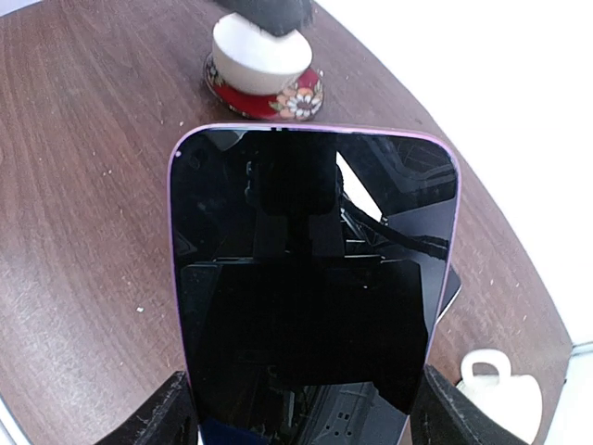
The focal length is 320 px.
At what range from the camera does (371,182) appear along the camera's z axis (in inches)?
2.95

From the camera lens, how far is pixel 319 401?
82mm

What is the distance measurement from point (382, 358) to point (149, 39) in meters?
0.446

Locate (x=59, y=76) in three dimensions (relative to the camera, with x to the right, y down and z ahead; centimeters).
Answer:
(-28.6, -17.1, 26.8)

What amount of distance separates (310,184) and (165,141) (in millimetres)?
272

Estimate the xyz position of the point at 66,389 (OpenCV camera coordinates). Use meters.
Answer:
(-0.185, 0.133, 0.174)

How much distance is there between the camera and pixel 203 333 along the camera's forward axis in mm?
77

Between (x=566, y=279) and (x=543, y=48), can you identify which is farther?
(x=566, y=279)

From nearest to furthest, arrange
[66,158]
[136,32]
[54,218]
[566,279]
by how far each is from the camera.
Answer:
[54,218] < [66,158] < [136,32] < [566,279]

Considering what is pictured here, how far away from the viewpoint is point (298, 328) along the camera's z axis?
8.0 centimetres

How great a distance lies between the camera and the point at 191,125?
31.5 cm

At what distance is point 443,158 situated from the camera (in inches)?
2.84

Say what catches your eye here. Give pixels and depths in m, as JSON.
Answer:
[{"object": "white cup", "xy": [259, 50], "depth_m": 0.299}, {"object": "purple phone", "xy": [310, 278], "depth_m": 0.079}, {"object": "red patterned saucer", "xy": [301, 97], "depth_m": 0.385}]

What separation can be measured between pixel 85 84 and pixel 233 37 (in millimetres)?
180

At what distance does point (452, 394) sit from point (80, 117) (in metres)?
0.372

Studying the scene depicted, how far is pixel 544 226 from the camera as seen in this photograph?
1.572 ft

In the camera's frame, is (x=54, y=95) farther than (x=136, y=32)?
No

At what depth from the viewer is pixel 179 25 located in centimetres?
37.2
